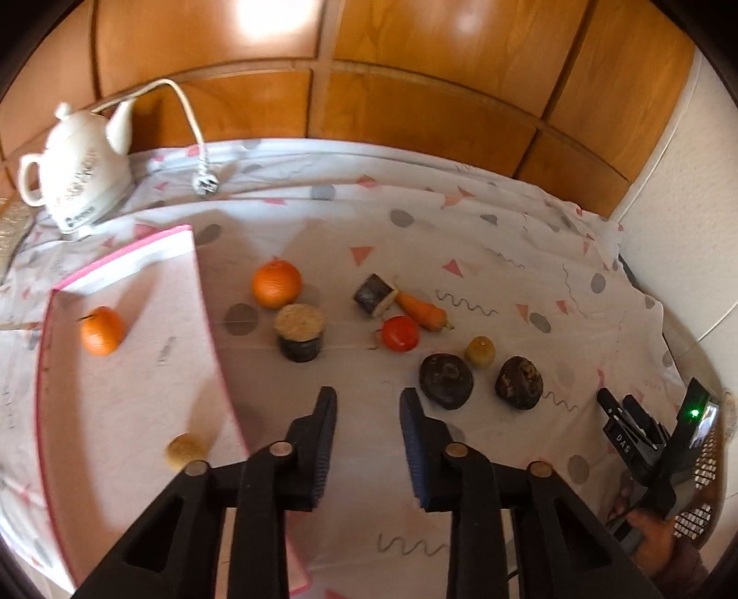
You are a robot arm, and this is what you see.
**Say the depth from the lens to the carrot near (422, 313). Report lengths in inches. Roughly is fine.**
9 inches

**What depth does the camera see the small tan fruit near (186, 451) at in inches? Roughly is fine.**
5 inches

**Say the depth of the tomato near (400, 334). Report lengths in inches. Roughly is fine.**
8 inches

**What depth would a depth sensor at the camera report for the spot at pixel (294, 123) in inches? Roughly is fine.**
13 inches

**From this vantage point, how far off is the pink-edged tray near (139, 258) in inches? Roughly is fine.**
8 inches

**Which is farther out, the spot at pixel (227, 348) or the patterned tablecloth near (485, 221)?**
the patterned tablecloth near (485, 221)

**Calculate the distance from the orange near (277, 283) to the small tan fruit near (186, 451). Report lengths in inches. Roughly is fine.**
5 inches

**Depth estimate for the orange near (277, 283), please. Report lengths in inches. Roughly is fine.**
8 inches

